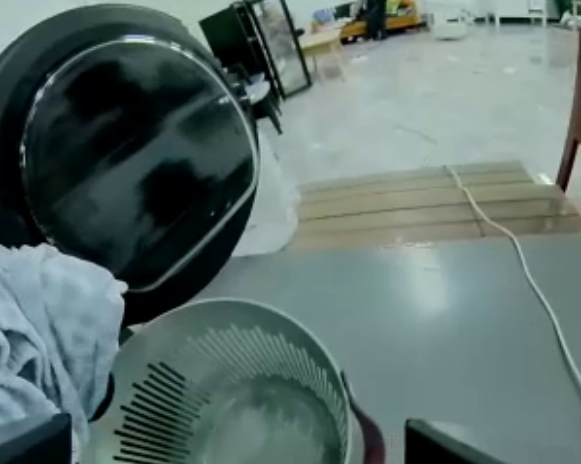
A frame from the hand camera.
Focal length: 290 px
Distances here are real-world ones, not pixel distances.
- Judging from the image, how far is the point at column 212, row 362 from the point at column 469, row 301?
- approx 54.3 cm
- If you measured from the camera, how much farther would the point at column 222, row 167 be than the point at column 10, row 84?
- The point at column 222, row 167 sits 22.2 cm further back.
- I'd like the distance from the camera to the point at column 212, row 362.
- Looks like 46.4 cm.
